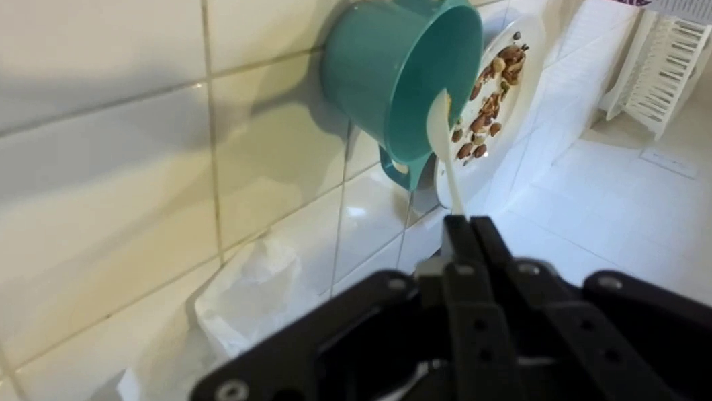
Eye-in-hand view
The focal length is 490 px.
1. Let me know the depth of the point at <7, 144>. (Unit: inches) Leave out the unit.
7.2
2. At what distance from the camera does the point at <408, 202> appear (inches)? Leave out the unit.
19.2
3. At what distance from the camera does the point at <626, 43> appear (inches)? Leave out the unit.
40.0
4. What's the distance to the point at <183, 17> from the camera position (inches)? Leave out the unit.
8.2
